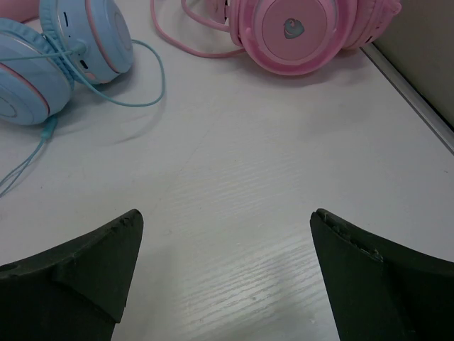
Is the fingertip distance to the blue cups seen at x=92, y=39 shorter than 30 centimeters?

yes

